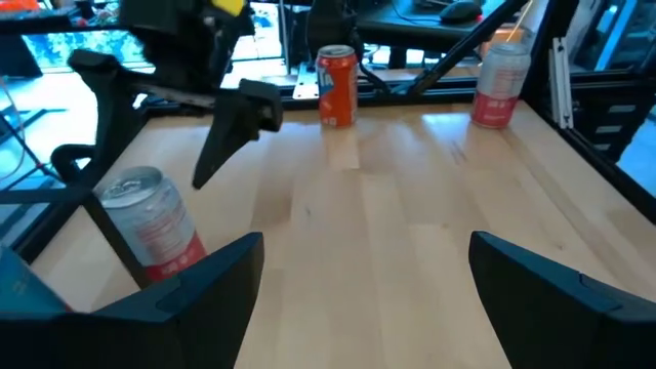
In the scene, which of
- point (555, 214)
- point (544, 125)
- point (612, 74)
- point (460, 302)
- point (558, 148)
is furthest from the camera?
point (612, 74)

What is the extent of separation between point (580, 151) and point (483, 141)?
0.470 feet

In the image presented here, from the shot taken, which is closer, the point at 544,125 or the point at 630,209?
the point at 630,209

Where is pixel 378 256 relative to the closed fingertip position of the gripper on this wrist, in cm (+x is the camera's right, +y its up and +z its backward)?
(4.1, -5.4, -24.7)

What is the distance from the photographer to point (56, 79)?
310.1 cm

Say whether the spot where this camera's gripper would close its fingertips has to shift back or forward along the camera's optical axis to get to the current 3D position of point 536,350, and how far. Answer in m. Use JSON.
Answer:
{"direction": "back", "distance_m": 0.035}

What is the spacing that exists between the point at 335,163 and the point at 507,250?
406 mm

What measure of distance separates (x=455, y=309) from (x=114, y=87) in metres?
0.361

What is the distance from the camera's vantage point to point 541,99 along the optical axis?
58.8 cm

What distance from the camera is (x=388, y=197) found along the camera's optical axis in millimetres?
428

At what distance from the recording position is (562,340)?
6.7 cm

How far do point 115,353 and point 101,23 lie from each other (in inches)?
80.48

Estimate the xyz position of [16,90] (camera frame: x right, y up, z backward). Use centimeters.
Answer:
(-279.3, 86.9, -292.5)

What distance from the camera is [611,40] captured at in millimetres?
2549

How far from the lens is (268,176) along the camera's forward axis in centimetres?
47.2

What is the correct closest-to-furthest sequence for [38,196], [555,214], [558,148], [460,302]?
[38,196]
[460,302]
[555,214]
[558,148]

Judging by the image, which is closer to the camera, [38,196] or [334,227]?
[38,196]

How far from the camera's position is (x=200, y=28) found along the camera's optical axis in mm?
262

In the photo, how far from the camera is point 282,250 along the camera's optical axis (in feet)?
1.209

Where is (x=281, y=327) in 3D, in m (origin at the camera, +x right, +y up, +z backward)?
(-0.045, -0.126, -0.300)

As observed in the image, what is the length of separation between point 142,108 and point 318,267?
1.598 ft

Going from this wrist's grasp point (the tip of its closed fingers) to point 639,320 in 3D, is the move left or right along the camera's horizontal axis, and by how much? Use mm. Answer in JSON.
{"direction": "right", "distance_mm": 41}

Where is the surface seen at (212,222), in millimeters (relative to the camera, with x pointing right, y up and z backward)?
(-145, -42, -406)

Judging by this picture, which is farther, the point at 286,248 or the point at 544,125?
the point at 544,125

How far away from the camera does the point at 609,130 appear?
25.37 inches

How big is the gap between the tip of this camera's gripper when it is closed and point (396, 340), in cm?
21.6

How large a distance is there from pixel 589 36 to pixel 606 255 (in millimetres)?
3261
